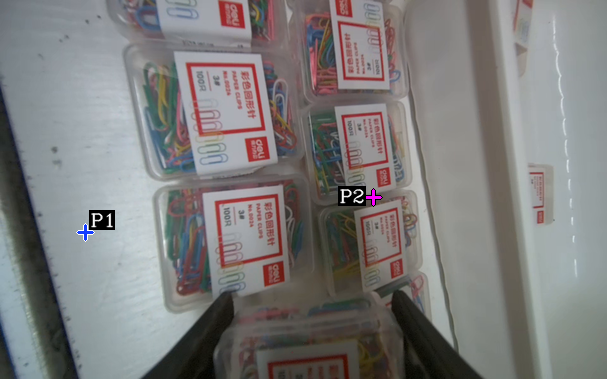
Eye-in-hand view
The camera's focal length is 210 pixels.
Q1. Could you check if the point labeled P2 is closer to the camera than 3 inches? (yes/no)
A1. no

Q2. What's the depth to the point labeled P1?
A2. 3.7 inches

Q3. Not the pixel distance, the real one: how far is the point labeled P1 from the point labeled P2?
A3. 5.7 inches

